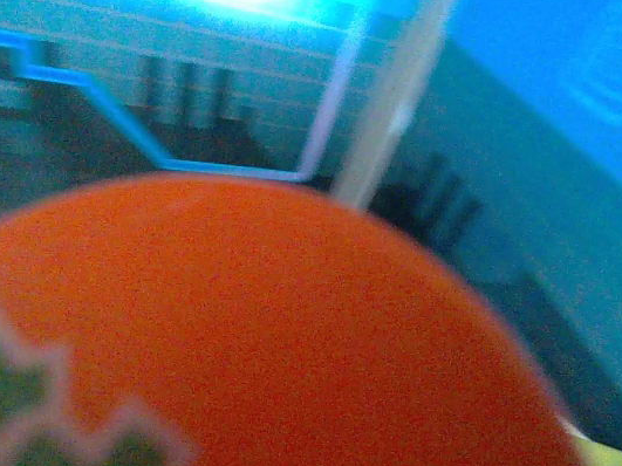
Prompt: Relative to the camera, is the point at (70,5) farther off than the point at (54,150)?
(A) Yes (B) No
Response: (B) No

Prompt: I'm checking: the point at (277,130) further than 0.3 m from the camera?
(A) No (B) Yes
Response: (B) Yes

Prompt: The point at (77,102) and the point at (503,88): which one is nearer to the camera?
(A) the point at (503,88) (B) the point at (77,102)
Response: (A) the point at (503,88)

Prompt: depth from camera for the point at (48,64)
(A) 0.830 m (B) 0.319 m (C) 0.197 m (D) 0.514 m
Response: (D) 0.514 m

Prompt: Estimate the distance that separates the point at (77,102) and the point at (54,150).
(A) 0.154 m (B) 0.109 m (C) 0.218 m (D) 0.077 m
Response: (D) 0.077 m

